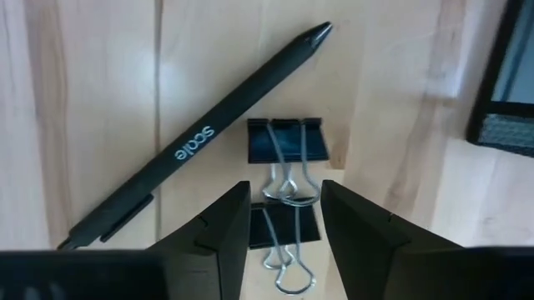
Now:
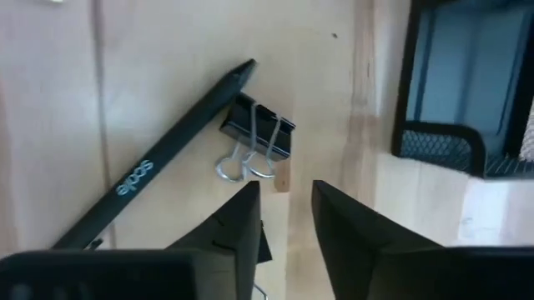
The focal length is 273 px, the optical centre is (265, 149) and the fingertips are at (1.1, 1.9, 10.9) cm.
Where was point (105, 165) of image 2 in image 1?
[158, 126]
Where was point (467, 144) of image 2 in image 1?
out of view
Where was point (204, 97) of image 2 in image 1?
[270, 60]
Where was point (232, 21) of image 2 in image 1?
out of view
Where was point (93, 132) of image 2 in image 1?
[147, 89]
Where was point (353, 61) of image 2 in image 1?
[436, 25]
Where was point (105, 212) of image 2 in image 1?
[155, 174]
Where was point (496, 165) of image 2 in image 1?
out of view
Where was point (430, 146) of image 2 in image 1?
[522, 133]
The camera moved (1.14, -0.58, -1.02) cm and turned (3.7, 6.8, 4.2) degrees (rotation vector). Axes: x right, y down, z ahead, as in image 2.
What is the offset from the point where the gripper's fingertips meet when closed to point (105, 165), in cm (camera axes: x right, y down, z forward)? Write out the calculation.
Match in image 1: (158, 126)
Lens distortion: small
Without the rotation = (158, 126) rotated by (-3.7, -6.8, -4.2) degrees = (118, 152)
Shift in x = 118 - 105 = 13 px
Pixels from centre = 118 - 265 = -147 px
Depth = (focal length * move right - pixels from centre * move ahead) / shift = (273 * 1.14 - (-147) * (-1.02)) / 13 = (311.22 - 149.94) / 13 = 161.28 / 13 = 12.4 cm
Right of the camera = (x - centre x) * depth / focal length = (105 - 265) * 12.4 / 273 = -7.3 cm
Down from the camera = (y - centre y) * depth / focal length = (165 - 149) * 12.4 / 273 = 0.7 cm
From the fingertips = (right, down, depth) - fingertips = (-7.3, 0.7, 12.4) - (1.1, 1.9, 10.9) = (-8.4, -1.2, 1.5) cm
Is that point where the fingertips would close? no
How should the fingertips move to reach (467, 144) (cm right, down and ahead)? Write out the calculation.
Match in image 1: out of view, so can't triangulate
Depth ≈ 12.2 cm
Right of the camera = (x - centre x) * depth / focal length = (467 - 265) * 12.2 / 273 = 9.0 cm
Down from the camera = (y - centre y) * depth / focal length = (144 - 149) * 12.2 / 273 = -0.2 cm
From the fingertips = (right, down, depth) - fingertips = (9.0, -0.2, 12.2) - (1.1, 1.9, 10.9) = (7.9, -2.1, 1.3) cm
Is that point where the fingertips would close? no
